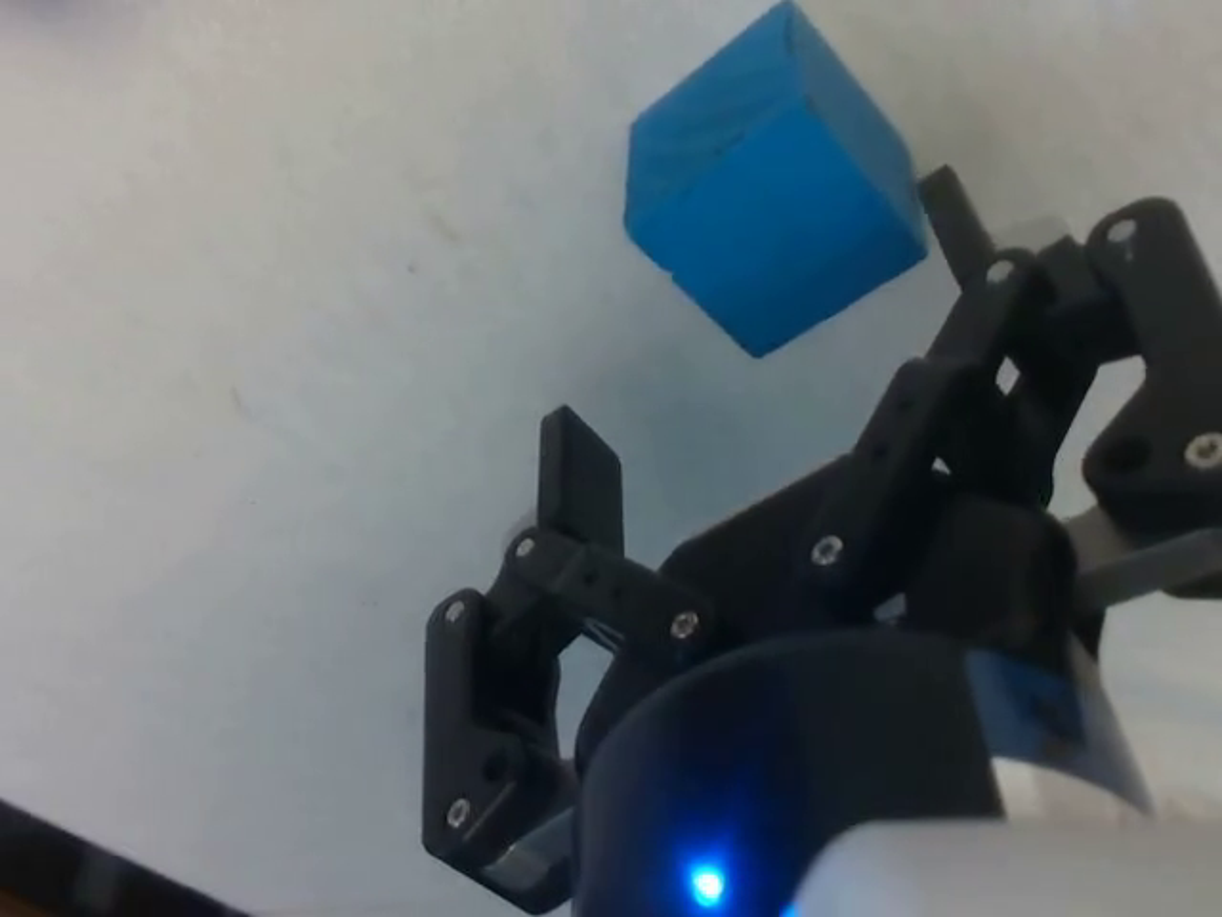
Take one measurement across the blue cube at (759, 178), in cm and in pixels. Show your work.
Real span ≈ 6.8 cm
Edges: (682, 81), (856, 301)
Span in pixels = sqrt((856 - 682)^2 + (301 - 81)^2) = 280 px
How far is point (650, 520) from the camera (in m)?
0.40
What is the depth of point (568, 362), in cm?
35.0
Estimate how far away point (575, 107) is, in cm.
29.2
